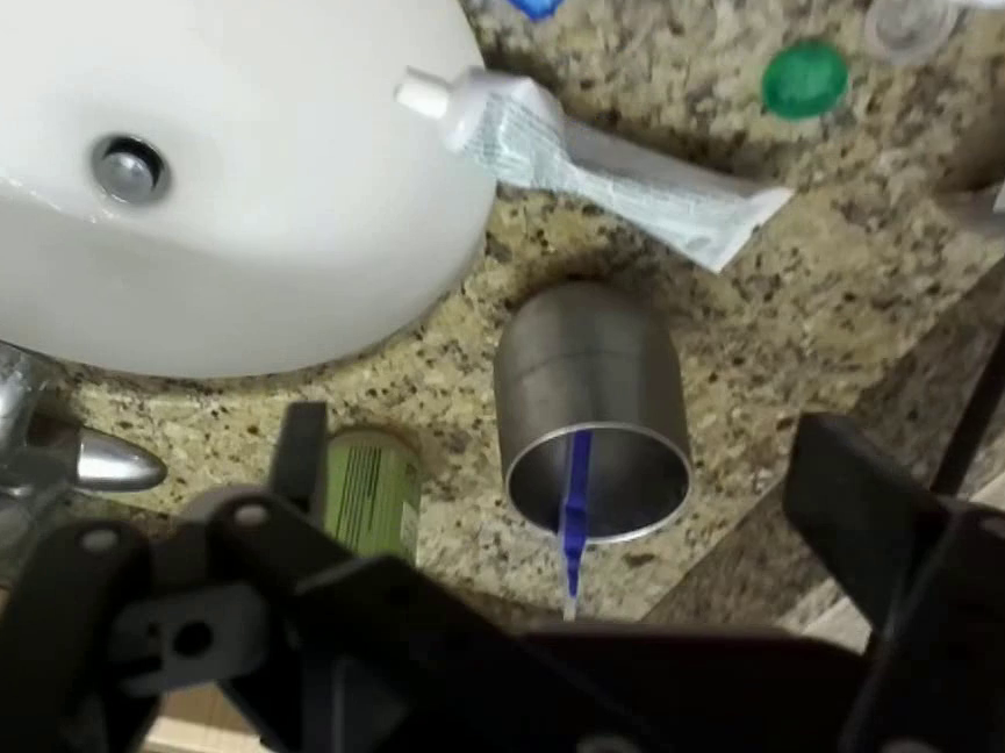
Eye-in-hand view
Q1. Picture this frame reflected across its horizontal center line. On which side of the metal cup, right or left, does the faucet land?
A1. left

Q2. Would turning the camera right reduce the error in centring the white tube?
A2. yes

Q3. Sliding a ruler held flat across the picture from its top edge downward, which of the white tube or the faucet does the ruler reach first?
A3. the white tube

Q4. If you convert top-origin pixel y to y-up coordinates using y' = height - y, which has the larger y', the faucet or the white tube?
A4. the white tube

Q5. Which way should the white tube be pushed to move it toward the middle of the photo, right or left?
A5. left

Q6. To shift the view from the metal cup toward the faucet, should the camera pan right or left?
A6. left

